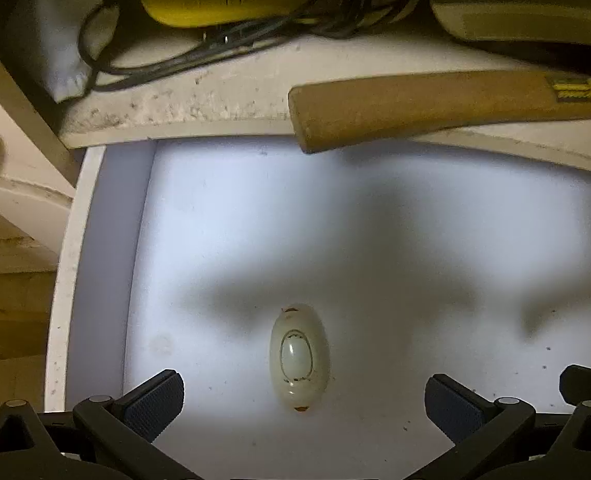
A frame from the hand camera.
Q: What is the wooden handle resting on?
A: A light-coloured surface
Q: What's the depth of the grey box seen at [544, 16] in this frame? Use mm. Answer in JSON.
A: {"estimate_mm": 128}
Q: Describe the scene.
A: The camera looks down into a pale drawer or box holding a small, glossy white oval object. Above it is a light surface with a brown wooden handle, a dark cable and something yellow. Black gripper parts show along the bottom of the view.
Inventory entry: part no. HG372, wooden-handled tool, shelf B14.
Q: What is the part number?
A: HG372
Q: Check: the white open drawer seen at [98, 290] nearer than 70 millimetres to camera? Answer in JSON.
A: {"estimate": false}
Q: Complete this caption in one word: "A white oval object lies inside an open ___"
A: Drawer
